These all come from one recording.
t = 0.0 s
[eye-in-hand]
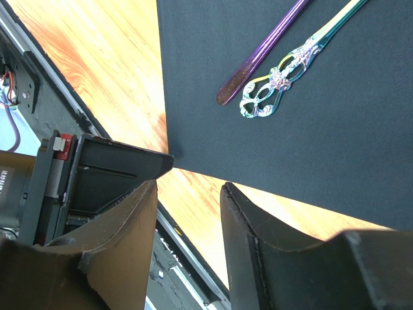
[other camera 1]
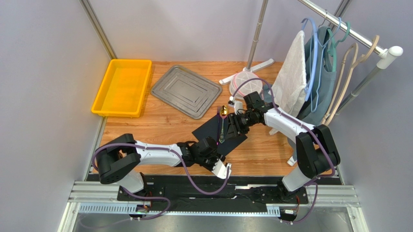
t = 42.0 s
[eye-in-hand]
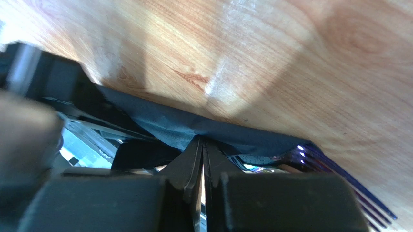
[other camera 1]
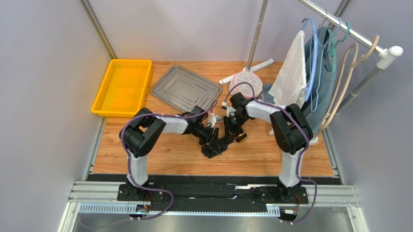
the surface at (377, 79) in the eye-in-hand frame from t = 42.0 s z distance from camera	6.8 cm
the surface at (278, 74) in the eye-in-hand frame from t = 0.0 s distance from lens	18.0 cm
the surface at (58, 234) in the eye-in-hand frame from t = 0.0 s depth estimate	18.3 cm
